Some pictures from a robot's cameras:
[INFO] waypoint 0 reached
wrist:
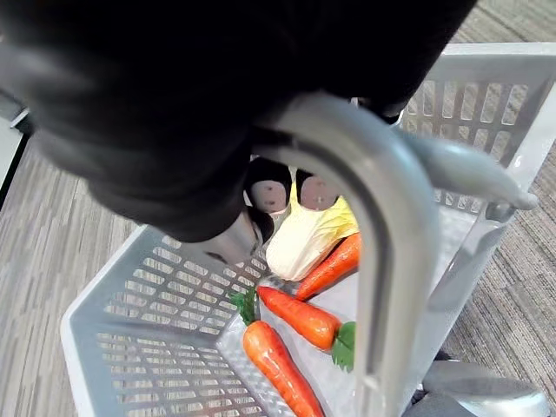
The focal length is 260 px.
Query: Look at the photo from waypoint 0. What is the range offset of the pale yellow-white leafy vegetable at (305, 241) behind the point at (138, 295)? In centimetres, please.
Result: 8.6
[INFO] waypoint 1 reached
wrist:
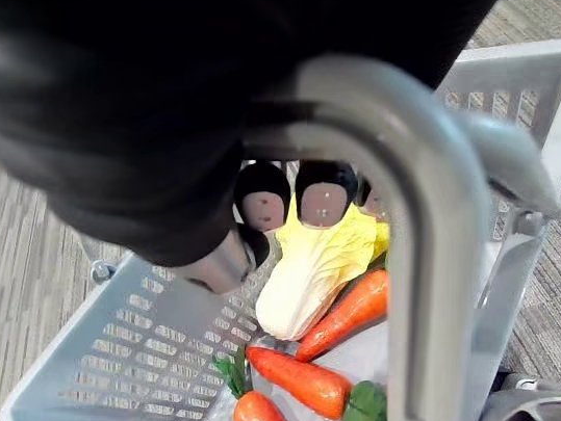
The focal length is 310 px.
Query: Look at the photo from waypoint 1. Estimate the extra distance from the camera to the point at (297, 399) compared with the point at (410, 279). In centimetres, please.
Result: 22.3
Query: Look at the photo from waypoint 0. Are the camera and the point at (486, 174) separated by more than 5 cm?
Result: Yes
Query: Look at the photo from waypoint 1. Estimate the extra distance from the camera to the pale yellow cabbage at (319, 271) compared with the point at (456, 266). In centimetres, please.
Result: 27.1
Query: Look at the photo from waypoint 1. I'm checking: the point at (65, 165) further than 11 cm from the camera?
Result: No
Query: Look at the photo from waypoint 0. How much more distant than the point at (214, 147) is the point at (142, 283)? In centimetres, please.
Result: 18.9
